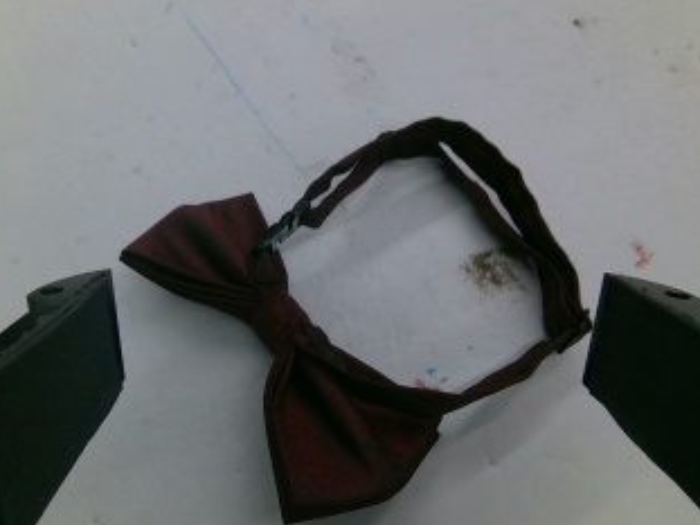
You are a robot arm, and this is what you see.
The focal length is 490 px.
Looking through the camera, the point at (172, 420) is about 15.8 centimetres away.
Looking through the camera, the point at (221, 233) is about 17.0 centimetres away.
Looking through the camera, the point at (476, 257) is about 19.1 centimetres away.
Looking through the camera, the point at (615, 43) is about 25.4 centimetres away.
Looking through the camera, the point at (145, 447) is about 15.3 centimetres away.
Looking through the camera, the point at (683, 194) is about 20.9 centimetres away.
